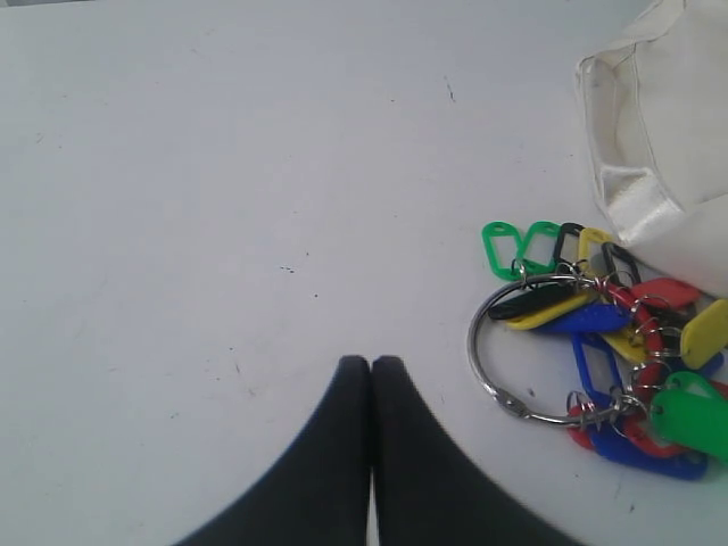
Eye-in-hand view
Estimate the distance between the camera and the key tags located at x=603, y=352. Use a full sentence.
In camera coordinates, the key tags located at x=603, y=352 have a depth of 10.7 inches.
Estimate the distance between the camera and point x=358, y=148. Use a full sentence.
In camera coordinates, point x=358, y=148 has a depth of 16.3 inches.
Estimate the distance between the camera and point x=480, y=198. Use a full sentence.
In camera coordinates, point x=480, y=198 has a depth of 14.3 inches.
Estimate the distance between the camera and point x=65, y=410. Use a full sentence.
In camera coordinates, point x=65, y=410 has a depth of 10.6 inches.
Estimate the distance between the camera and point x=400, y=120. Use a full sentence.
In camera coordinates, point x=400, y=120 has a depth of 17.3 inches.
